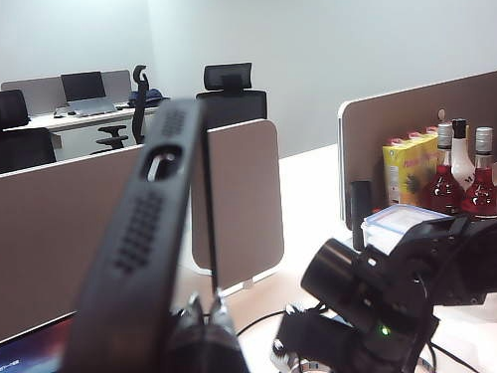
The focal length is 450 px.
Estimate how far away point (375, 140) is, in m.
1.111
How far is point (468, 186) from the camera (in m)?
1.062
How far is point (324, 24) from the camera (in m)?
2.942
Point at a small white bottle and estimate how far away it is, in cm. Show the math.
Position in the image: (463, 169)
Endpoints: (463, 119), (463, 188)
Size in the image = 188 - 119 = 69 px
Physical size ≈ 16.0 cm
Distance = focal length × physical size / size in the image = 450 × 16.0 / 69 = 104.3 cm
